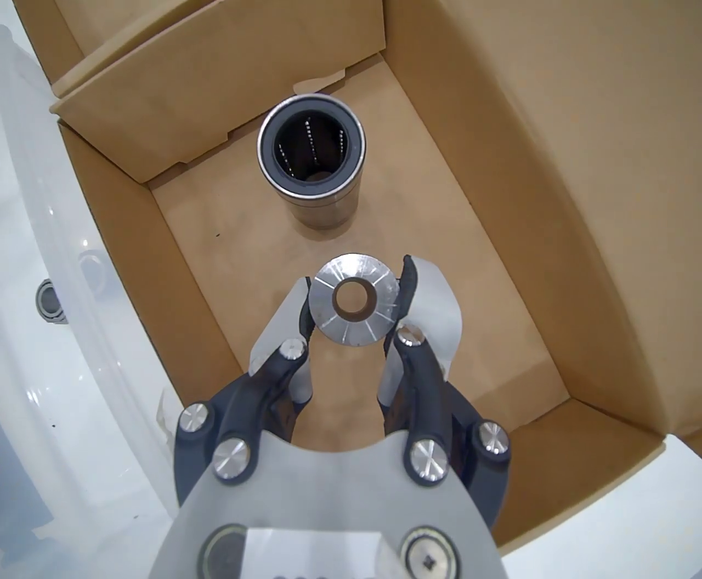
Query: Kindly provide the distance between the box at (483,307) and the point at (579,206). Measure in inches. Just the number.
Result: 3
Query: farther from camera: the box at (483,307) or the point at (579,206)?
Result: box at (483,307)
Query: Which of these is closer to the viewer: the point at (527,60) or the point at (75,458)?
Result: point at (527,60)
Query: What depth would a depth sensor at the camera report for the point at (549,50)? Measure in inches. Just the number.
Result: 4
Query: Need depth of the point at (533,113) from the camera. Measure in inches. Just the number.
Result: 4
Query: Depth estimate for the point at (599,266), please. Measure in inches. Just the number.
Result: 4
